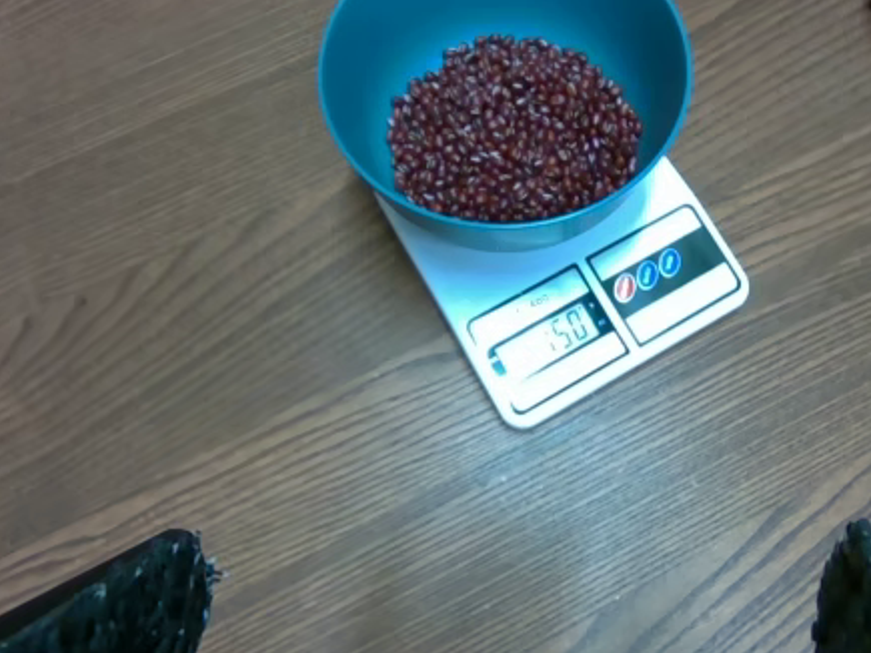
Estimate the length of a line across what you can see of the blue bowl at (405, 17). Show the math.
Actual size: about 16.0 cm
Edges: (323, 113), (683, 113)
Apparent size = 683 - 323 = 360 px
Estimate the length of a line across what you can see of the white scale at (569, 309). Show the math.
Actual size: about 15.1 cm
Edges: (447, 319), (684, 184)
Apparent size = sqrt((684 - 447)^2 + (319 - 184)^2) = 273 px
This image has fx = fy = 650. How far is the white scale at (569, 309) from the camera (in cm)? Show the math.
Depth = focal length * actual size / apparent size = 650 * 15.1 / 273 = 36.0 cm
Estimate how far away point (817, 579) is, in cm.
32.0
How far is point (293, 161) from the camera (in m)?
0.39
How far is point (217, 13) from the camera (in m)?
0.43
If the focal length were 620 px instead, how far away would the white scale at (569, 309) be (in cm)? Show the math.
Depth = focal length * actual size / apparent size = 620 * 15.1 / 273 = 34.3 cm
